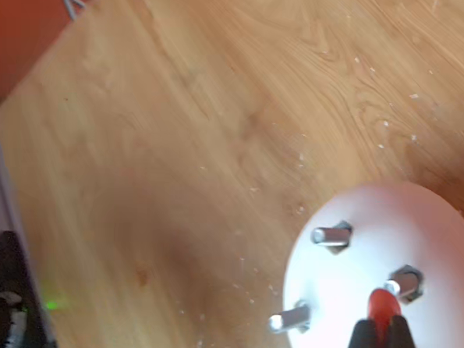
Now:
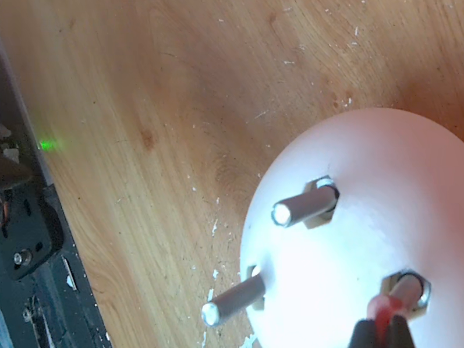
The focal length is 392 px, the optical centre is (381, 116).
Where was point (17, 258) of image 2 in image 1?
out of view
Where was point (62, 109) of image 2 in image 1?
[69, 267]
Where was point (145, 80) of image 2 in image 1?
[142, 227]
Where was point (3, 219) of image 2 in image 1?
out of view
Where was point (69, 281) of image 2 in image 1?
out of view
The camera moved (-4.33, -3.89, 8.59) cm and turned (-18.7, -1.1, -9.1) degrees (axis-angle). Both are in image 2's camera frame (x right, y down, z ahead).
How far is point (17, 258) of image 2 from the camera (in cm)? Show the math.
In image 1: out of view, so can't triangulate
Depth by eye: about 34.8 cm
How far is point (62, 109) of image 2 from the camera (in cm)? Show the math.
In image 1: (69, 267)
Lens distortion: small, but non-square pixels can throw off triangulation
Depth by eye: about 35.3 cm
